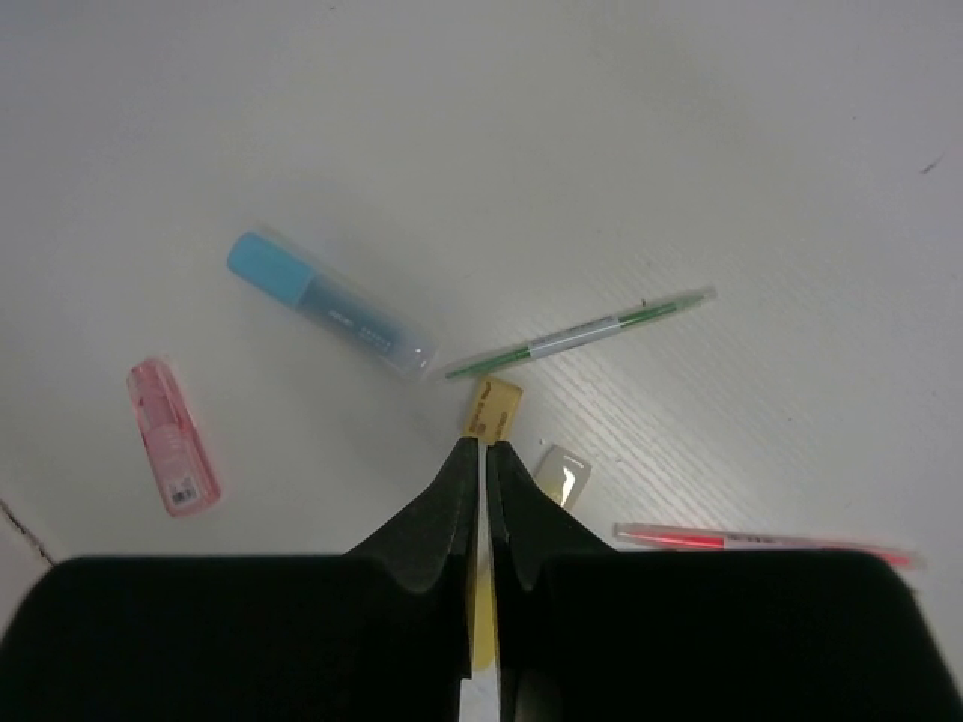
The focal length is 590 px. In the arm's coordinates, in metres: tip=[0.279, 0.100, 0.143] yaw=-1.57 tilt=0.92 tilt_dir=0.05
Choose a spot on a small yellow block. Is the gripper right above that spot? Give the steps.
Small yellow block: pixel (497, 399)
Going straight down, the gripper lands at: (505, 429)
Error right in the image: about -0.004 m
Error up in the image: about 0.015 m
Image right, in the arm's axes = (cos(yaw), sin(yaw)) = (cos(-1.57), sin(-1.57)) = (0.001, -1.000)
Image up, in the arm's axes = (-sin(yaw), cos(yaw)) = (1.000, 0.001)
Move = error right * image right + error up * image up = -0.004 * (0.001, -1.000) + 0.015 * (1.000, 0.001) = (0.015, 0.004) m
New position = tip + move = (0.279, 0.100) + (0.015, 0.004) = (0.294, 0.104) m
Length of the move = sqrt(0.015^2 + 0.004^2) = 0.016 m
Lined up (within 0.02 m)? 0.016 < 0.02, so yes
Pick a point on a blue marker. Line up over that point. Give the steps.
Blue marker: pixel (312, 292)
Going straight down, the gripper lands at: (505, 429)
Error right in the image: about -0.099 m
Error up in the image: about 0.070 m
Image right, in the arm's axes = (cos(yaw), sin(yaw)) = (cos(-1.57), sin(-1.57)) = (0.001, -1.000)
Image up, in the arm's axes = (-sin(yaw), cos(yaw)) = (1.000, 0.001)
Move = error right * image right + error up * image up = -0.099 * (0.001, -1.000) + 0.070 * (1.000, 0.001) = (0.070, 0.099) m
New position = tip + move = (0.279, 0.100) + (0.070, 0.099) = (0.349, 0.199) m
Length of the move = sqrt(0.070^2 + 0.099^2) = 0.121 m
Lined up before moving (within 0.02 m)? 0.121 >= 0.02, so no
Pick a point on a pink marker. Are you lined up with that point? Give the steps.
Pink marker: pixel (188, 488)
Going straight down, the gripper lands at: (505, 429)
Error right in the image: about -0.164 m
Error up in the image: about -0.030 m
Image right, in the arm's axes = (cos(yaw), sin(yaw)) = (cos(-1.57), sin(-1.57)) = (0.001, -1.000)
Image up, in the arm's axes = (-sin(yaw), cos(yaw)) = (1.000, 0.001)
Move = error right * image right + error up * image up = -0.164 * (0.001, -1.000) + (-0.030) * (1.000, 0.001) = (-0.030, 0.164) m
New position = tip + move = (0.279, 0.100) + (-0.030, 0.164) = (0.249, 0.264) m
Length of the move = sqrt((-0.030)^2 + 0.164^2) = 0.167 m
Lined up (within 0.02 m)? 0.167 >= 0.02, so no
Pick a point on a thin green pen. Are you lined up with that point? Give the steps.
Thin green pen: pixel (590, 331)
Going straight down, the gripper lands at: (505, 429)
Error right in the image: about 0.044 m
Error up in the image: about 0.049 m
Image right, in the arm's axes = (cos(yaw), sin(yaw)) = (cos(-1.57), sin(-1.57)) = (0.001, -1.000)
Image up, in the arm's axes = (-sin(yaw), cos(yaw)) = (1.000, 0.001)
Move = error right * image right + error up * image up = 0.044 * (0.001, -1.000) + 0.049 * (1.000, 0.001) = (0.049, -0.044) m
New position = tip + move = (0.279, 0.100) + (0.049, -0.044) = (0.328, 0.056) m
Length of the move = sqrt(0.049^2 + (-0.044)^2) = 0.066 m
Lined up (within 0.02 m)? 0.066 >= 0.02, so no
